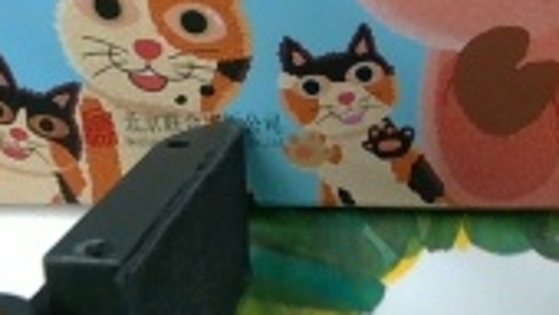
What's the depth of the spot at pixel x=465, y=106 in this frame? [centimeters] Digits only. 8.3
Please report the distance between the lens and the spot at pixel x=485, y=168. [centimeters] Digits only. 8.7
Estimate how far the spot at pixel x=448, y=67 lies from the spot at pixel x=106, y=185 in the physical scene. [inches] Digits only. 1.8
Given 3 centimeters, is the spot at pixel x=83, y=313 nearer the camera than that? No
